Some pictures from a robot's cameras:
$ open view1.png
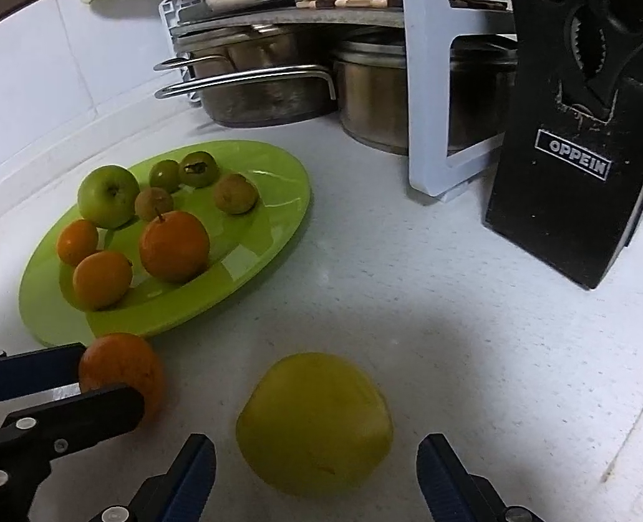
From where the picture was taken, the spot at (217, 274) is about 19.8 centimetres away.
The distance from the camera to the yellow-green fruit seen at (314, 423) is 10.2 centimetres.
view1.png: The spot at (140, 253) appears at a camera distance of 20.1 centimetres.
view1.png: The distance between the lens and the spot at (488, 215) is 22.1 centimetres.
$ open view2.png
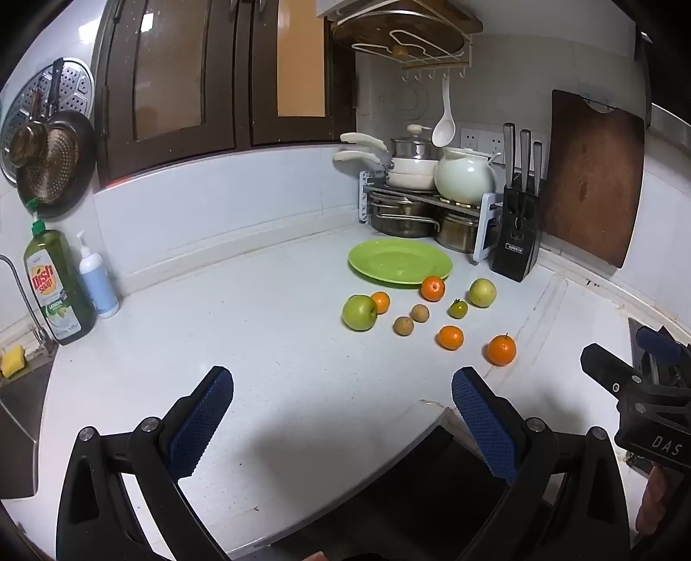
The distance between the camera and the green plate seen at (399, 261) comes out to 57.4 centimetres.
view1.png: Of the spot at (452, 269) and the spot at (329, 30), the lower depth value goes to the spot at (452, 269).
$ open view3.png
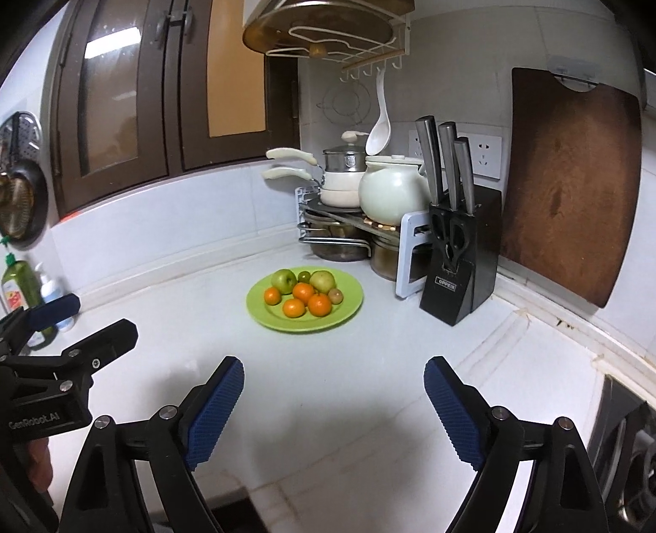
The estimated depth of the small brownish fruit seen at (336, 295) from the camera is 47.1 centimetres.
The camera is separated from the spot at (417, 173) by 42.9 centimetres.
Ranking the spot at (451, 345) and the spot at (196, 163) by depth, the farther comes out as the spot at (196, 163).
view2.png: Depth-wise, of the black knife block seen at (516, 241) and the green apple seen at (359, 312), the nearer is the green apple.
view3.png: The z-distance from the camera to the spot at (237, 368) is 10.4 centimetres.
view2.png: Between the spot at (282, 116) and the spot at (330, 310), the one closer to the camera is the spot at (330, 310).
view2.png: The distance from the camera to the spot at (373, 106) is 67.7 centimetres.
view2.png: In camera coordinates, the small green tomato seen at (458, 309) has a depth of 38.8 centimetres.
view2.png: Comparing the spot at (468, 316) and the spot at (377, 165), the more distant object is the spot at (377, 165).
